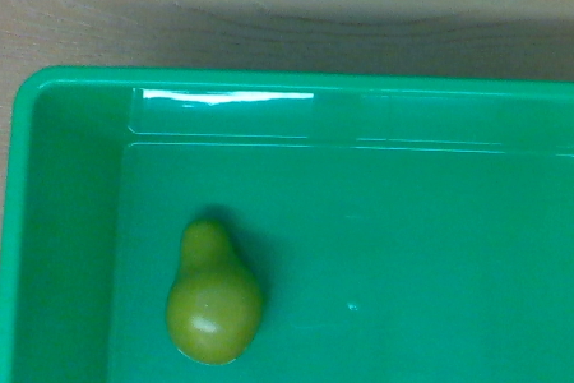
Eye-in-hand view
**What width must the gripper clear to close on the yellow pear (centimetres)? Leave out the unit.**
5.8

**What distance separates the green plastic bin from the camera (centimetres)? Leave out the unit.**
57.3

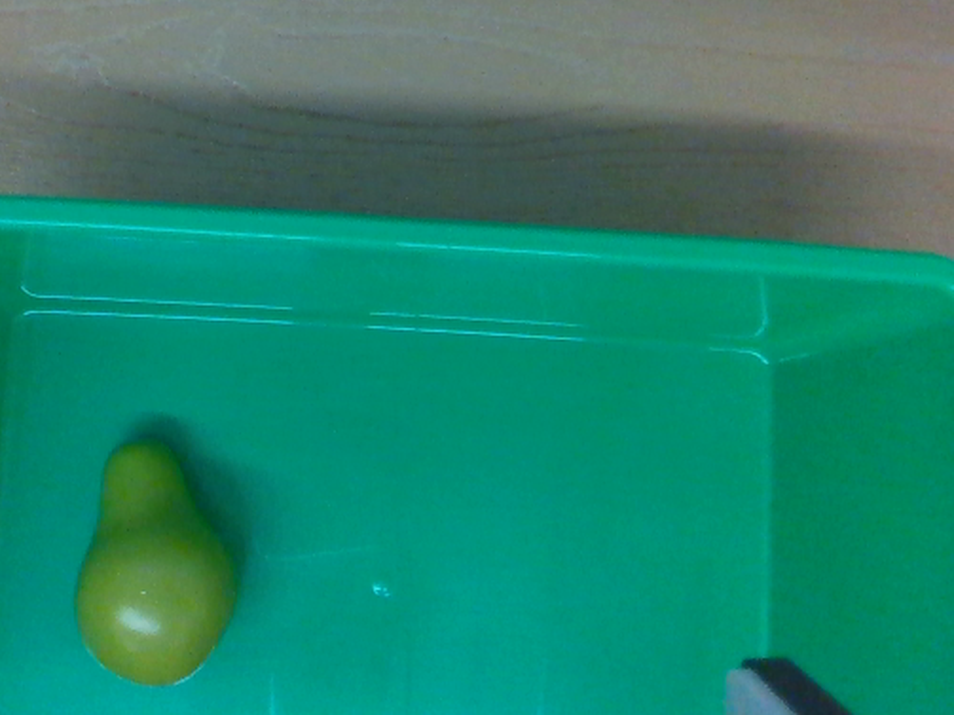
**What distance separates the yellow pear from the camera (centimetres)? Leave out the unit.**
44.9

